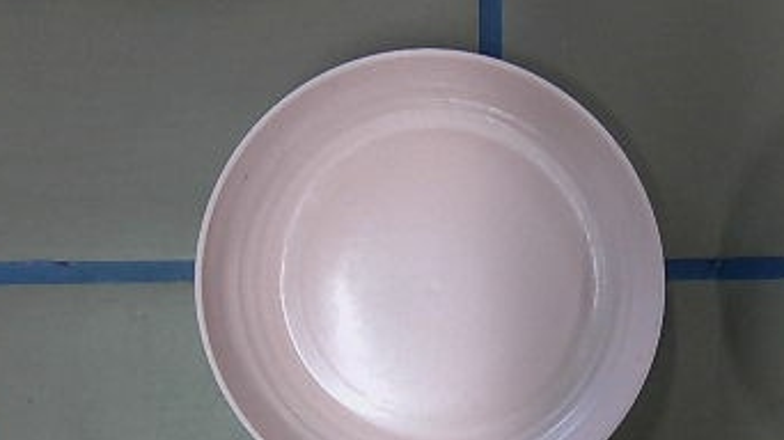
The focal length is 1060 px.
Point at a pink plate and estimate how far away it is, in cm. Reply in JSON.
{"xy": [429, 280], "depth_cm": 47.8}
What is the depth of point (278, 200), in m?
0.464
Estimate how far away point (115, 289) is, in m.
0.482
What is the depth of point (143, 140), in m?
0.473
